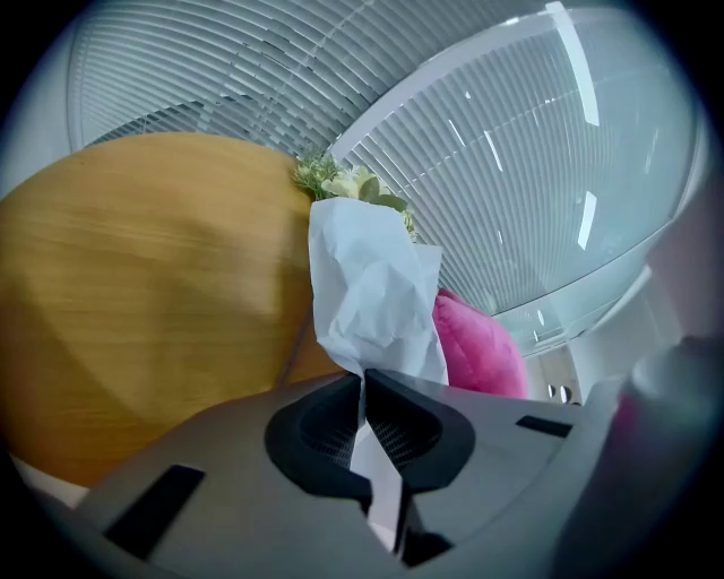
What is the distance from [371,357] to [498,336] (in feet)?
0.724

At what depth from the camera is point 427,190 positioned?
0.391 metres

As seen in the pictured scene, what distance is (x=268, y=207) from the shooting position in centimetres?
16.2

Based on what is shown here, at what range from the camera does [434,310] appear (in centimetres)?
19.8

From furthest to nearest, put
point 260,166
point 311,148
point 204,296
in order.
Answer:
point 311,148
point 260,166
point 204,296

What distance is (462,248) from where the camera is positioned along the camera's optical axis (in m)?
0.535

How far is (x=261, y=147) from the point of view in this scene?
18.8 centimetres

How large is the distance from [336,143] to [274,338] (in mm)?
373

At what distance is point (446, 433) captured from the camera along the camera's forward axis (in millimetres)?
41

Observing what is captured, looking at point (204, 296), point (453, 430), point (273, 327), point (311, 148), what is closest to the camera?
point (453, 430)

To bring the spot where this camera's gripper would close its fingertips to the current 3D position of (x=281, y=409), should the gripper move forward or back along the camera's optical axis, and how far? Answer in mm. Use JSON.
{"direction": "back", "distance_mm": 54}

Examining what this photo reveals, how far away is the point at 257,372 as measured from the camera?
10.0 cm

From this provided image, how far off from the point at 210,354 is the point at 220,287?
4.7 centimetres

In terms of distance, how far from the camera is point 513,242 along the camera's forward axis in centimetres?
48.5

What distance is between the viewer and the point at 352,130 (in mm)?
263

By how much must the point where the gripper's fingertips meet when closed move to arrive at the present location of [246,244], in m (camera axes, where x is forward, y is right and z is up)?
(0.019, -0.109, 0.092)

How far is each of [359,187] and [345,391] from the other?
8.43 inches

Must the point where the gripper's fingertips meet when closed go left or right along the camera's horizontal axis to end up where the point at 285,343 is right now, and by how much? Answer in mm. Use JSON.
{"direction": "left", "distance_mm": 68}

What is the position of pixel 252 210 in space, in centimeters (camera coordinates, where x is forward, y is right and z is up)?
(14.5, -11.0, 7.8)

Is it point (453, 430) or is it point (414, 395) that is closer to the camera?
point (453, 430)

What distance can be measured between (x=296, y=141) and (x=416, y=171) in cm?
28.7

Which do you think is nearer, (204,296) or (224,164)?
(204,296)

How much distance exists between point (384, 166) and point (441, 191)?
0.165 m

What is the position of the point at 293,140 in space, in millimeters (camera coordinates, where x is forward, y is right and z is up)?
(295, -154, 333)

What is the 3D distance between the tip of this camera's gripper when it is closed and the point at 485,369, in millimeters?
183

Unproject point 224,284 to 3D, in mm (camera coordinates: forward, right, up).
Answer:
(106, -102, 3)

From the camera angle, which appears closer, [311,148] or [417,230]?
[311,148]
